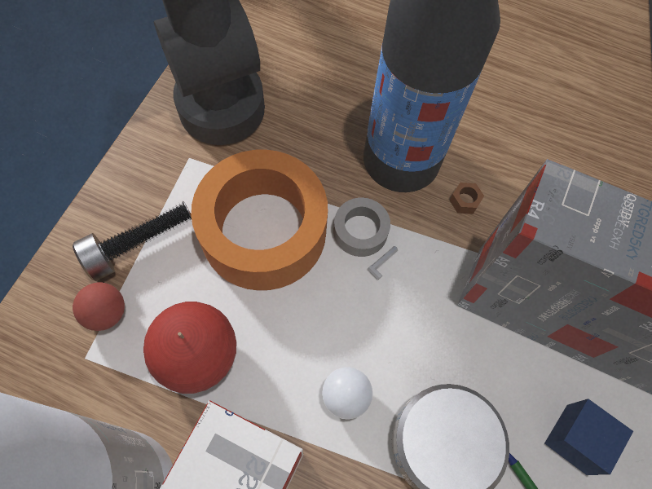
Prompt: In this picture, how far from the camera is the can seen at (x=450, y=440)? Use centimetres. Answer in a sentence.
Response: The distance from the camera to the can seen at (x=450, y=440) comes out to 42.2 cm.

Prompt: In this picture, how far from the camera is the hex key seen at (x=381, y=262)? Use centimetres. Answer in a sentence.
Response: The distance from the camera to the hex key seen at (x=381, y=262) comes out to 50.7 cm.

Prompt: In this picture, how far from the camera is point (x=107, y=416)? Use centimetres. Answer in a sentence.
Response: The distance from the camera to point (x=107, y=416) comes out to 45.5 cm.

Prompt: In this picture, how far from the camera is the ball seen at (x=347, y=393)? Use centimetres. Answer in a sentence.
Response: The distance from the camera to the ball seen at (x=347, y=393) comes out to 42.8 cm.

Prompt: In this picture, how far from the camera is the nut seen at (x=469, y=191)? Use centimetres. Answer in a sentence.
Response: The distance from the camera to the nut seen at (x=469, y=191) comes out to 53.6 cm.

